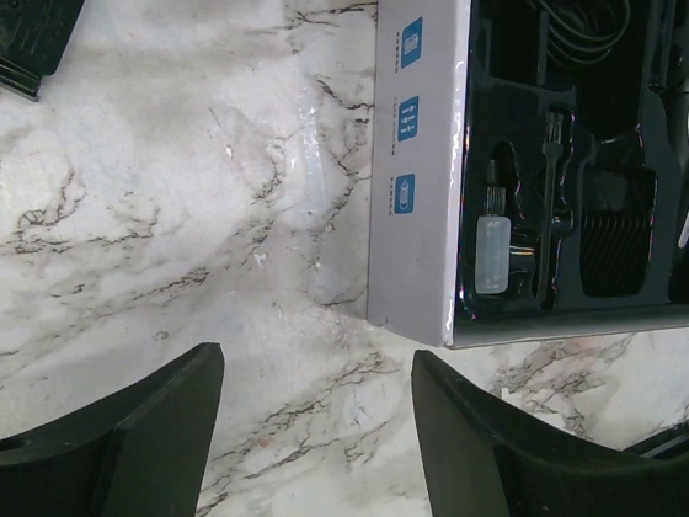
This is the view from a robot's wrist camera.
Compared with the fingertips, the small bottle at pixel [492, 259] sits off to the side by 3 inches to the right.
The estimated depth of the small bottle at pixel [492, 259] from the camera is 8 inches.
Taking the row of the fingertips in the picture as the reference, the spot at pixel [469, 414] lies below it.
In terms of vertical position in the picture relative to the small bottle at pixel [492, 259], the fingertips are further down.
